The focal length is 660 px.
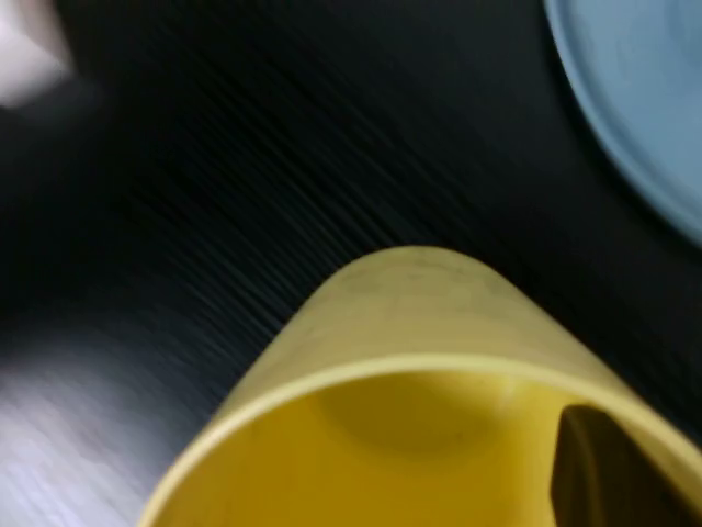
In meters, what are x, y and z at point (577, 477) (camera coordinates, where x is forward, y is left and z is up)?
(0.101, -0.036, -0.031)

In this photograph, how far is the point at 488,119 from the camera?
0.225 metres

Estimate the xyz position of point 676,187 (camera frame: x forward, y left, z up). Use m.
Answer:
(0.209, -0.104, 0.026)

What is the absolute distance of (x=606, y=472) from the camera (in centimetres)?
8.9

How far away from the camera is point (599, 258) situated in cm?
21.0

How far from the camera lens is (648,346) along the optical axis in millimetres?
205

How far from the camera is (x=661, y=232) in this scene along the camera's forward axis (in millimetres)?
208

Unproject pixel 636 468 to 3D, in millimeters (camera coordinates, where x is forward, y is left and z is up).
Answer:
(89, -39, -26)

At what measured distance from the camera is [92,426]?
0.232 metres

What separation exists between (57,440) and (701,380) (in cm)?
21.2

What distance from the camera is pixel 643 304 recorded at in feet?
0.684

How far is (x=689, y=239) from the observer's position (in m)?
0.206

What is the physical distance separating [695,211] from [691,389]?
55mm

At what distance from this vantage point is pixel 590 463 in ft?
0.307

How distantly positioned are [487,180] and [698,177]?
6.4 cm
